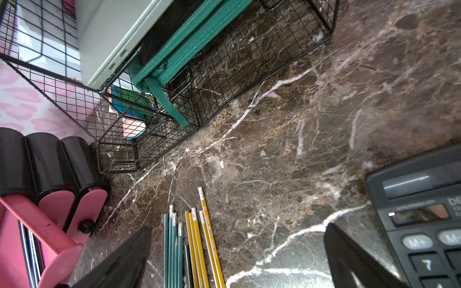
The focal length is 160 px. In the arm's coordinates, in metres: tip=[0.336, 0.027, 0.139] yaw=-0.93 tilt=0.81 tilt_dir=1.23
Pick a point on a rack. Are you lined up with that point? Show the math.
Rack: pixel (277, 31)
Going straight down, the gripper lands at: (283, 205)
Gap right in the picture ≈ 0.005 m (as if seen from straight overhead; perspective puts the point's pixel left of the landing spot)
Gap up in the picture ≈ 0.224 m
Picture right, in the arm's axes = (cos(yaw), sin(yaw)) = (cos(-0.93), sin(-0.93)) = (0.598, -0.802)
Picture up, in the arm's axes = (-sin(yaw), cos(yaw)) = (0.802, 0.598)
Move = gap right × picture right + gap up × picture up = 0.005 × (0.598, -0.802) + 0.224 × (0.802, 0.598) = (0.183, 0.130) m
Target = tip + move = (0.336, 0.027) + (0.183, 0.130) = (0.519, 0.157) m
Distance to move = √(0.183² + 0.130²) = 0.224 m
Lined up (within 0.02 m)? 0.224 ≥ 0.02, so no
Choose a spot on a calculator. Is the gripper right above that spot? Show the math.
Calculator: pixel (413, 189)
Going straight down, the gripper lands at: (283, 205)
Gap right in the picture ≈ 0.107 m
Gap up in the picture ≈ 0.025 m
Picture right, in the arm's axes = (cos(yaw), sin(yaw)) = (cos(-0.93), sin(-0.93)) = (0.598, -0.802)
Picture up, in the arm's axes = (-sin(yaw), cos(yaw)) = (0.802, 0.598)
Move = gap right × picture right + gap up × picture up = 0.107 × (0.598, -0.802) + 0.025 × (0.802, 0.598) = (0.084, -0.071) m
Target = tip + move = (0.336, 0.027) + (0.084, -0.071) = (0.420, -0.044) m
Distance to move = √(0.084² + (-0.071)²) = 0.110 m
Lined up (within 0.02 m)? 0.110 ≥ 0.02, so no
